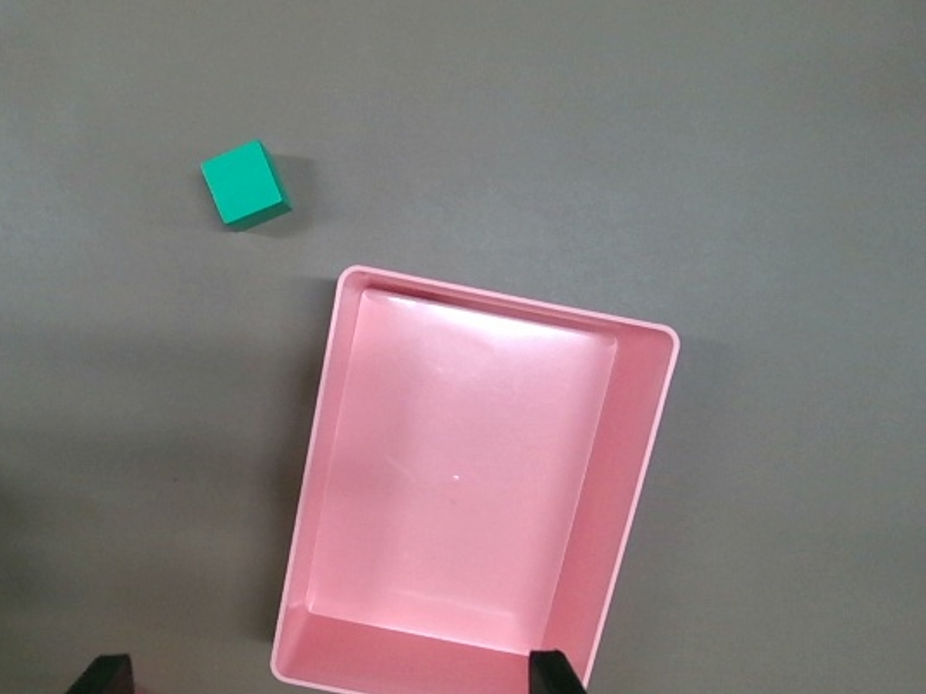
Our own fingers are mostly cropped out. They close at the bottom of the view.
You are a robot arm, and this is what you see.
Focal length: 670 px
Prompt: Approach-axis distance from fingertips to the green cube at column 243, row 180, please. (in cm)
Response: About 37 centimetres.

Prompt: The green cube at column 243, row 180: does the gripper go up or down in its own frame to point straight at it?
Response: Up.

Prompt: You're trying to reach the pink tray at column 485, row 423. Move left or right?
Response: Right.

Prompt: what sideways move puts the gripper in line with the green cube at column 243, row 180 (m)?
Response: Left by 0.09 metres.

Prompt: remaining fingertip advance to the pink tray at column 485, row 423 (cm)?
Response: About 41 centimetres.

